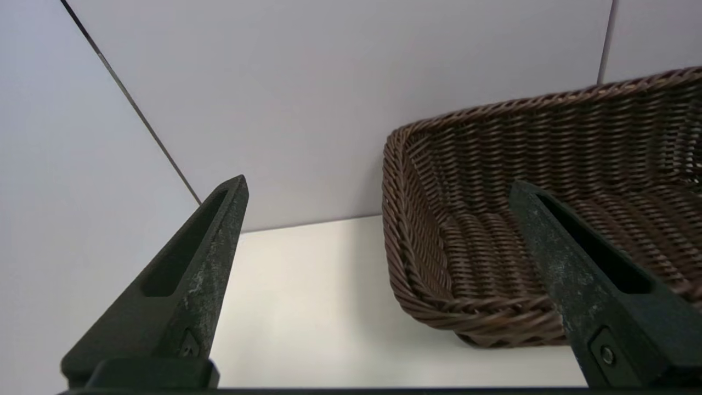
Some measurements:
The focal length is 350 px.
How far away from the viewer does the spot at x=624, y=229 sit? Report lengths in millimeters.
roughly 290 mm
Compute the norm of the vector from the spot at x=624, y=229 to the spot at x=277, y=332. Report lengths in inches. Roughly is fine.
roughly 12 in
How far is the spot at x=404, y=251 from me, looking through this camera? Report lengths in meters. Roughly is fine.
roughly 0.22 m
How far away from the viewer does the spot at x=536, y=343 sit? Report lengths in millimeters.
roughly 244 mm
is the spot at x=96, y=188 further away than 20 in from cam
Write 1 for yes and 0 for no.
0
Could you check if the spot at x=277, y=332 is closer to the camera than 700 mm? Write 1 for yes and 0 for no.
1
